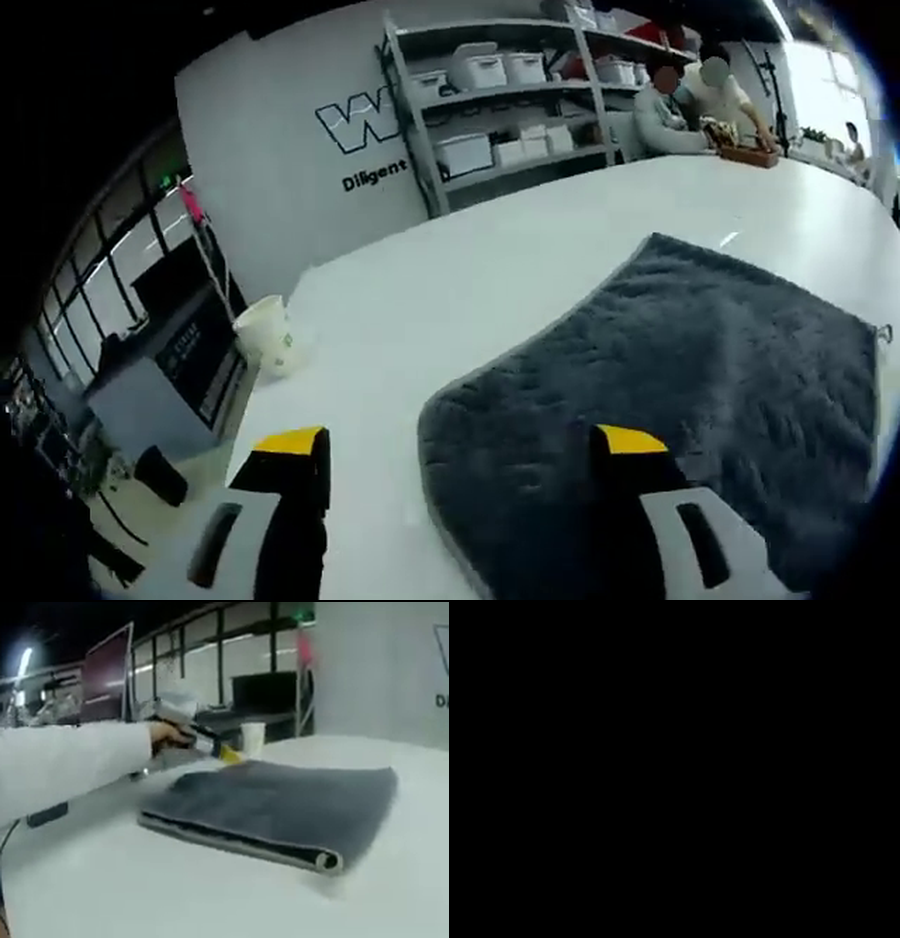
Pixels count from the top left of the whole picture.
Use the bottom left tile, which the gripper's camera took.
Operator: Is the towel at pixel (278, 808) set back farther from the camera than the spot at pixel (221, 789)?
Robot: no
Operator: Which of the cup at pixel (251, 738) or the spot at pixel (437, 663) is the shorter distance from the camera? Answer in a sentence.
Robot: In the depth comparison of the cup at pixel (251, 738) and the spot at pixel (437, 663), the closer one is the cup at pixel (251, 738).
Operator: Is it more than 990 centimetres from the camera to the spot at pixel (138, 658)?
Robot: no
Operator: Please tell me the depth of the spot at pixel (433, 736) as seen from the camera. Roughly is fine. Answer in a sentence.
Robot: The spot at pixel (433, 736) has a depth from the camera of 228 centimetres.
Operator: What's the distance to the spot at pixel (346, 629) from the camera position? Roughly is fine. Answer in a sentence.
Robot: The camera is separated from the spot at pixel (346, 629) by 259 centimetres.
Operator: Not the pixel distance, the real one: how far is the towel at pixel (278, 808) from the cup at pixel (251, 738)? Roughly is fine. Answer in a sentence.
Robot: The vector from the towel at pixel (278, 808) to the cup at pixel (251, 738) has a length of 50 centimetres.
